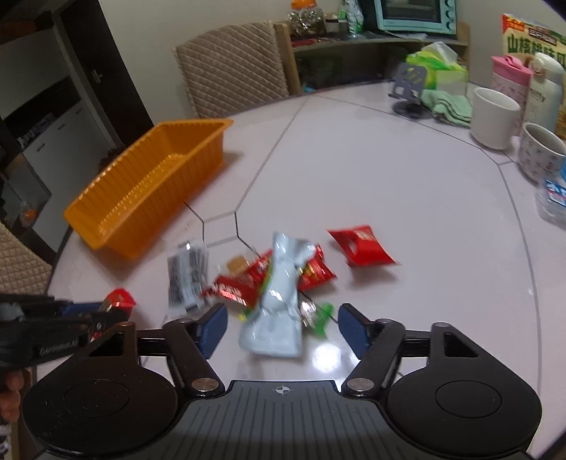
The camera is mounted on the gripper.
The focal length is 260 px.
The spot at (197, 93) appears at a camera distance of 0.966 m.
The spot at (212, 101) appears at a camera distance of 1.003 m.
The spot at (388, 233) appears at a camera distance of 0.264 m.
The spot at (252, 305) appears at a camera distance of 0.220 m.
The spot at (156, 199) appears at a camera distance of 0.315 m.
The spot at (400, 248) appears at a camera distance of 0.250 m.
